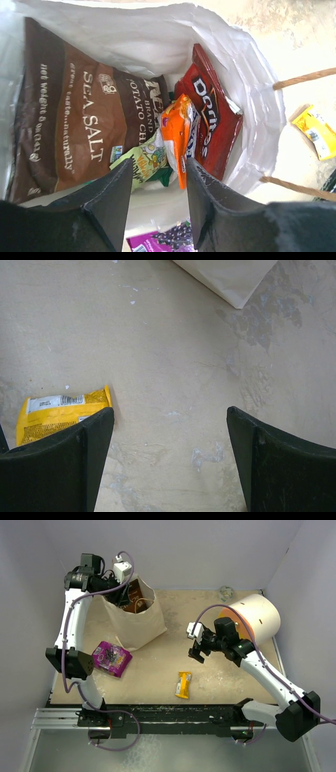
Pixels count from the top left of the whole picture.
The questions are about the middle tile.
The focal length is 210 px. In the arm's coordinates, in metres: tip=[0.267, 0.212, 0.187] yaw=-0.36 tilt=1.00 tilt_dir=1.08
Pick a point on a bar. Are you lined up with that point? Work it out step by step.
Bar: at (57, 412)
Spot straight below the gripper: (148, 409)
Offset right in the picture ≈ -0.121 m
Offset up in the picture ≈ -0.004 m
Picture right, in the arm's axes = (cos(yaw), sin(yaw)) = (cos(-0.36), sin(-0.36)) = (0.936, -0.352)
Picture up, in the arm's axes = (-sin(yaw), cos(yaw)) = (0.352, 0.936)
Move = offset right × picture right + offset up × picture up = -0.121 × (0.936, -0.352) + (-0.004) × (0.352, 0.936) = (-0.115, 0.039) m
Goal = tip + move = (0.267, 0.212) + (-0.115, 0.039) = (0.152, 0.251) m
Distance to move = √((-0.115)² + 0.039²) = 0.121 m
Lined up (within 0.02 m)? 0.121 ≥ 0.02, so no
